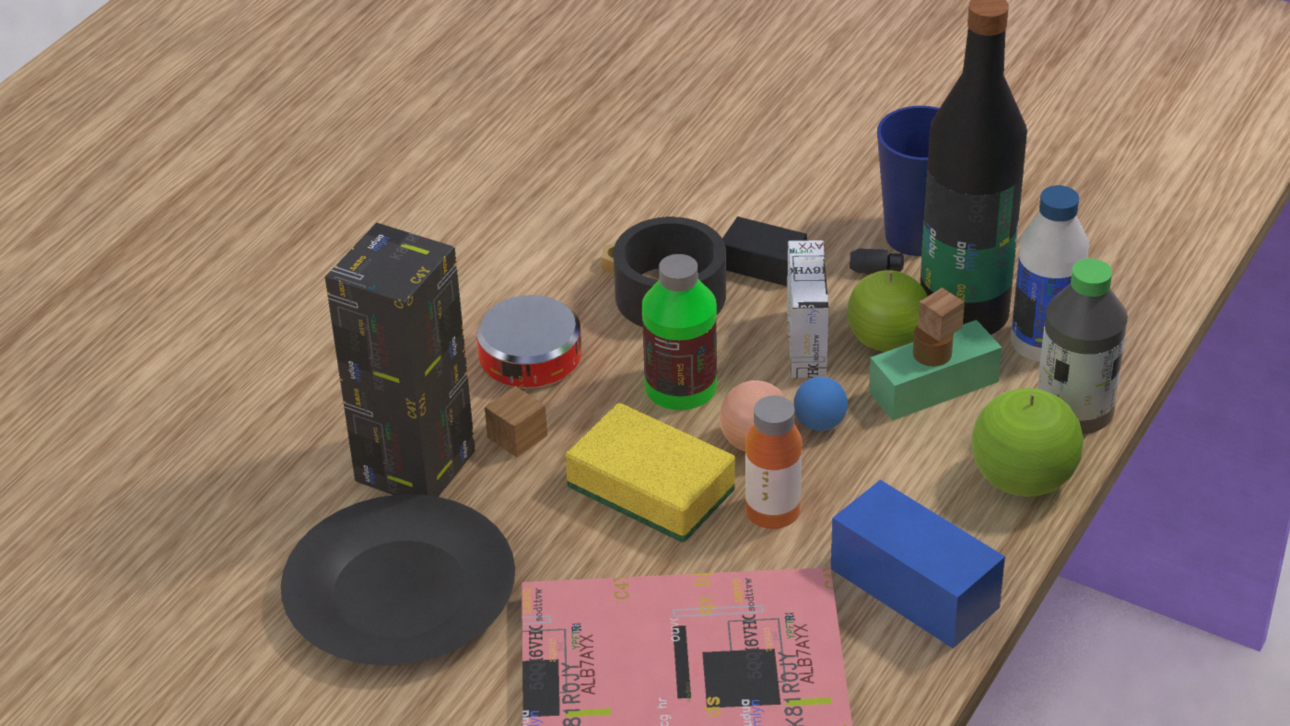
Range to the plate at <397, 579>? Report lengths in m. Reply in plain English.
About 1.79m.

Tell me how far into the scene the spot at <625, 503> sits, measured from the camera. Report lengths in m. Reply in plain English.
It's roughly 1.83m from the lens.

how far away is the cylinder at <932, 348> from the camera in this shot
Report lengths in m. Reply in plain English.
Estimated at 1.89m.

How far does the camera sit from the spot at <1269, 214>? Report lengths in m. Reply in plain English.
It's roughly 2.10m from the lens.

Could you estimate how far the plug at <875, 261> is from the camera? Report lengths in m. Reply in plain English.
Depth: 2.04m.

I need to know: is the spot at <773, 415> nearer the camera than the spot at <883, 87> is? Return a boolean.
true

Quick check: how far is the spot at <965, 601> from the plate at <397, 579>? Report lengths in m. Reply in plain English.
Straight line: 0.42m.

